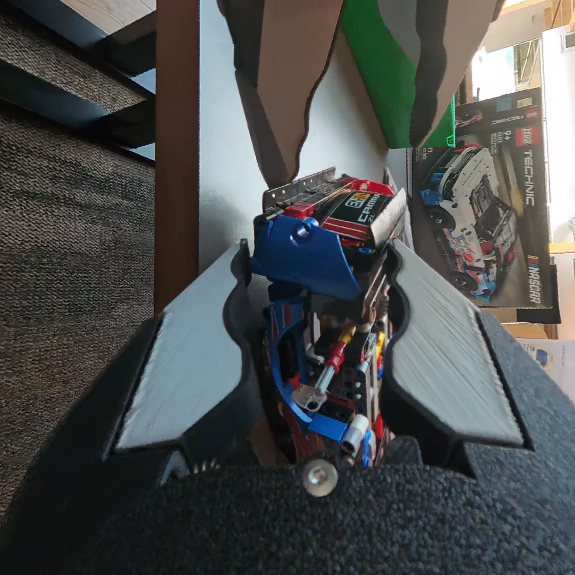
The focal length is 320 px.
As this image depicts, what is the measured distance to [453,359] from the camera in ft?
0.24

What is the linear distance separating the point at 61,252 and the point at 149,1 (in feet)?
2.42

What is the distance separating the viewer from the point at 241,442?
0.07 metres

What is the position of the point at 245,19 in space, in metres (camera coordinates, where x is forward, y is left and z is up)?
(0.086, 0.011, 0.074)

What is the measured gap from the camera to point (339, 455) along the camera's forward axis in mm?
156

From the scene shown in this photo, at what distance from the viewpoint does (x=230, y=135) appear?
181 mm

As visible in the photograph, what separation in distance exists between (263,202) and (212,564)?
0.379 ft

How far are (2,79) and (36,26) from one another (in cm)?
16.8

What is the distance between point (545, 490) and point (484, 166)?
2.482 ft

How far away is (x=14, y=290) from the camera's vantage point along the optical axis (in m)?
0.68

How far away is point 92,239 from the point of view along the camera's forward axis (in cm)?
79.1

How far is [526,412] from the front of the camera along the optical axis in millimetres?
62

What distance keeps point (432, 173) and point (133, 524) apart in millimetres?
792

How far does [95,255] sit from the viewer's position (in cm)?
80.0

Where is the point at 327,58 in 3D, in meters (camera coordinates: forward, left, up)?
(0.102, -0.014, 0.076)

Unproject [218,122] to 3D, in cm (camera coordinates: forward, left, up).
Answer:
(17.2, 3.6, 8.9)

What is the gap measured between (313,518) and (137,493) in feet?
0.10

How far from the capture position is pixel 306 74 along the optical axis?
0.10 metres
